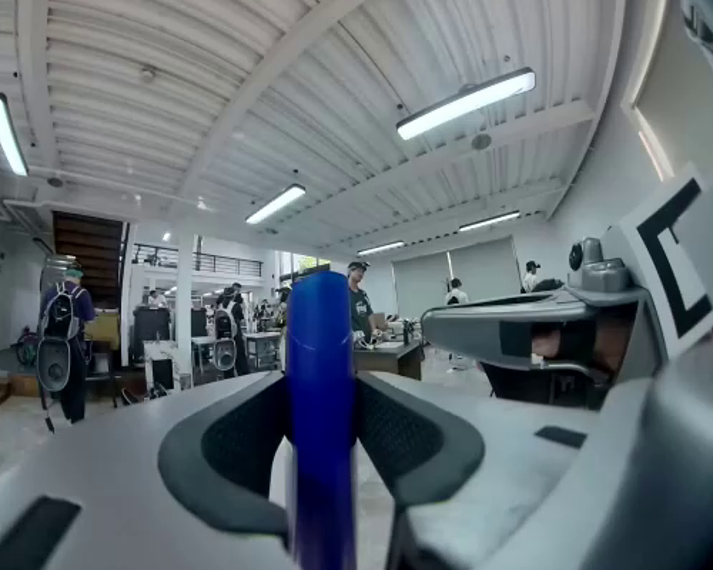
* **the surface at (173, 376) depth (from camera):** 2.19 m.
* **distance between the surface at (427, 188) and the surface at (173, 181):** 3.76 m.
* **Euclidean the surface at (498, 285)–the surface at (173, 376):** 6.56 m.
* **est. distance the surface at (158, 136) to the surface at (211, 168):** 0.75 m.
